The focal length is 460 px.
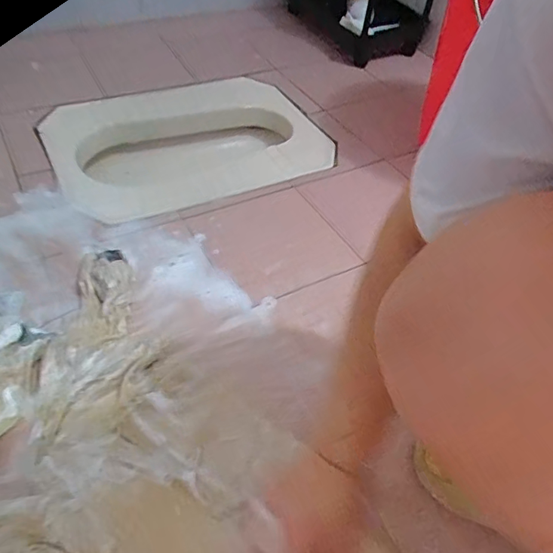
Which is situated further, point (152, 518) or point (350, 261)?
point (350, 261)

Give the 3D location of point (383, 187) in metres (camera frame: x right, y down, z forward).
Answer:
(0.179, -0.150, 0.771)

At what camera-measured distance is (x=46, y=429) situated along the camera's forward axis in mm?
452

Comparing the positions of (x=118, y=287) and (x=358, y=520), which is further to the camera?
(x=118, y=287)

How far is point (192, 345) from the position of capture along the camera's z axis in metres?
0.542

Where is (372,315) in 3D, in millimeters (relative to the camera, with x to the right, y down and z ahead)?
(78, 31, 375)

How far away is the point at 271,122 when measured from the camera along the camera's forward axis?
998mm

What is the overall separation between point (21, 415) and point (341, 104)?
741 millimetres

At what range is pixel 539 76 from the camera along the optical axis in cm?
19.3

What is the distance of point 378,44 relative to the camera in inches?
42.57

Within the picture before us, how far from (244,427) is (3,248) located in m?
0.400

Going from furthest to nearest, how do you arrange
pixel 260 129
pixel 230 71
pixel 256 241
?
1. pixel 230 71
2. pixel 260 129
3. pixel 256 241

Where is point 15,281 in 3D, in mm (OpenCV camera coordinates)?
(-329, 6, 578)

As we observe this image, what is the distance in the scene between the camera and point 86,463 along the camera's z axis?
0.434m

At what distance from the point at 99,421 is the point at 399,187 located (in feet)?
1.904

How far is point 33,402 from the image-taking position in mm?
478

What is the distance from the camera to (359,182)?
79.0cm

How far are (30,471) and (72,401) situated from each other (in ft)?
0.239

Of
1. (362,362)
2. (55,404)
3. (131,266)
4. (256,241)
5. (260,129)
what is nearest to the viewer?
(362,362)

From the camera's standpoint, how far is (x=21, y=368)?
1.606 ft

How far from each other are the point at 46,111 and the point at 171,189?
10.23 inches

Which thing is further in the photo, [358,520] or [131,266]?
[131,266]

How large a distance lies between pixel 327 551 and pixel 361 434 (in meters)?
0.106
